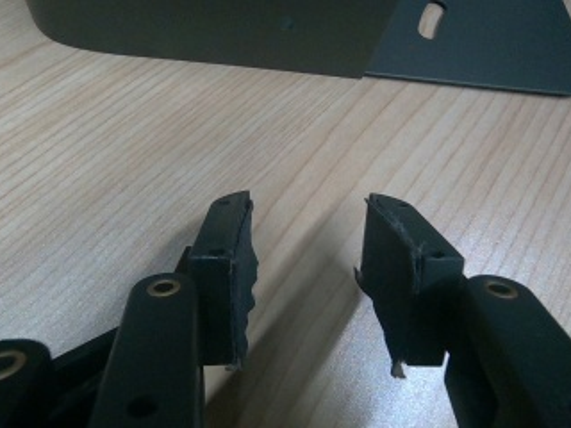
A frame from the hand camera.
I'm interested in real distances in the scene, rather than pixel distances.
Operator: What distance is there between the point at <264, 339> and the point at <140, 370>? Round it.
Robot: 5 cm
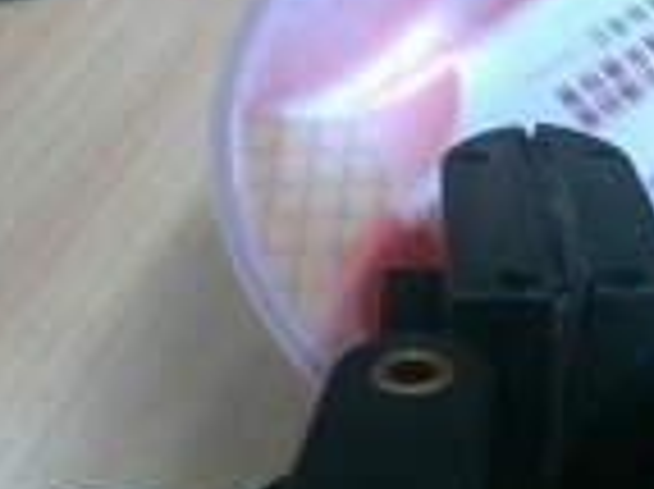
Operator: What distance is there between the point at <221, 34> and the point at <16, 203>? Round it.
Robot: 6 cm
